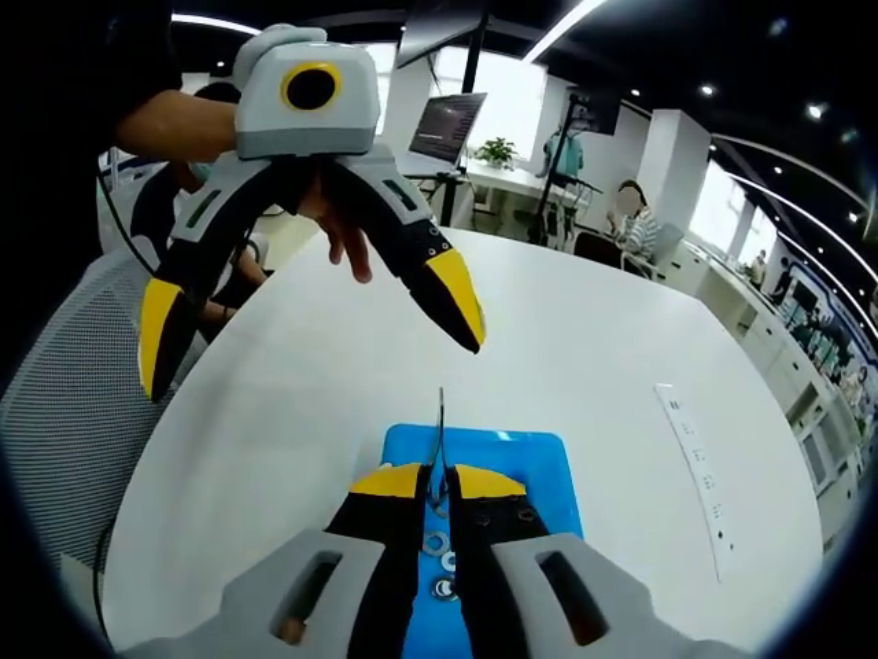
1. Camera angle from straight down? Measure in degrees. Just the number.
53
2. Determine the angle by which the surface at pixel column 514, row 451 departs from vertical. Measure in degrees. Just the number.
6
